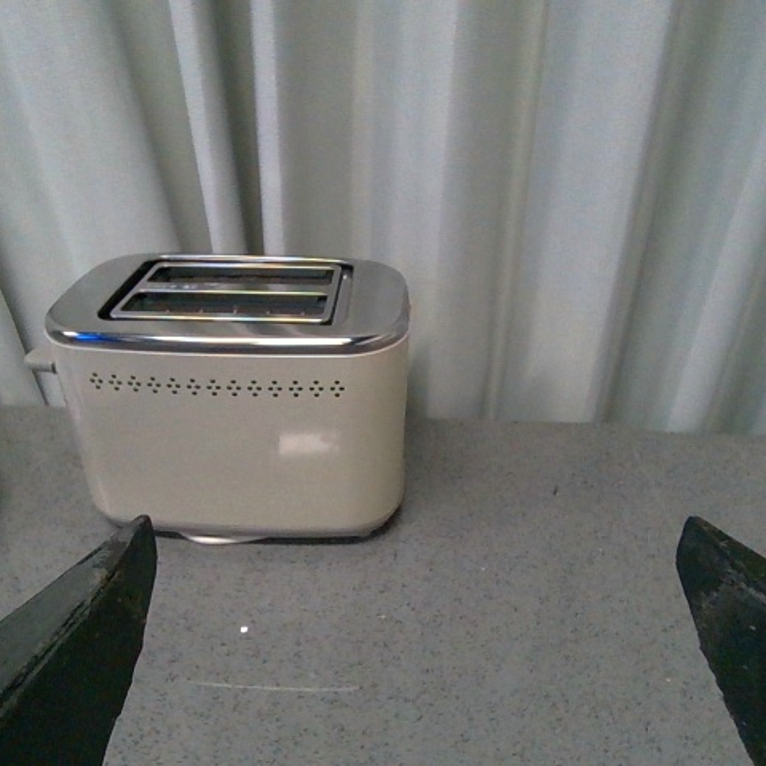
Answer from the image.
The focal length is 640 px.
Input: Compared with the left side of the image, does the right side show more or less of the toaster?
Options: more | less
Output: less
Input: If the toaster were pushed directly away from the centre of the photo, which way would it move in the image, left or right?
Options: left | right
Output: left
